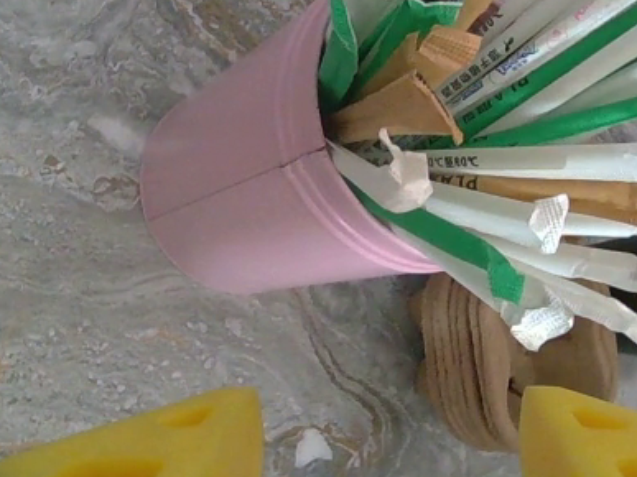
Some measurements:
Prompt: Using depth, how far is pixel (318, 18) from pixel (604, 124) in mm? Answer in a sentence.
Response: I get 93 millimetres.

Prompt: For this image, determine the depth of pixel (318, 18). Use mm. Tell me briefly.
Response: Around 188 millimetres.

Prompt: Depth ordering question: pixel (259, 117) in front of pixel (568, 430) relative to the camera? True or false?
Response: false

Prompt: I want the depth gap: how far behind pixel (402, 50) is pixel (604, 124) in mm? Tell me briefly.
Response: Approximately 58 millimetres.

